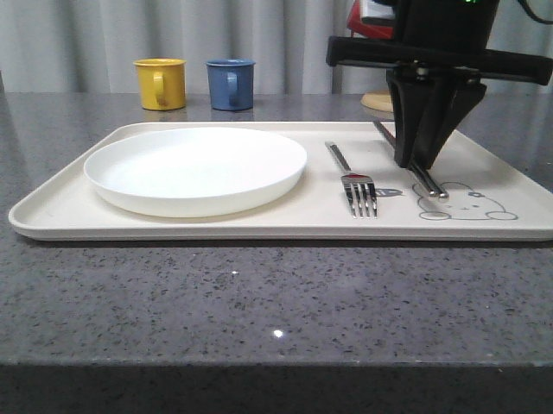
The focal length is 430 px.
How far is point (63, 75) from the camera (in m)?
0.769
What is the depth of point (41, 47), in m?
0.741
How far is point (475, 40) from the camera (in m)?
0.283
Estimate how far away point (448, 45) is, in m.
0.282
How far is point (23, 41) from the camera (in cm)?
73.5
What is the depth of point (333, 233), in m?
0.261
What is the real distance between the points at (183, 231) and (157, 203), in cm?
3.4
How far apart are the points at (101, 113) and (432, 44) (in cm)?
74.2
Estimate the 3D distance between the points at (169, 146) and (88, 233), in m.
0.187
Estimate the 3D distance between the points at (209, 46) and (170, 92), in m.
0.166
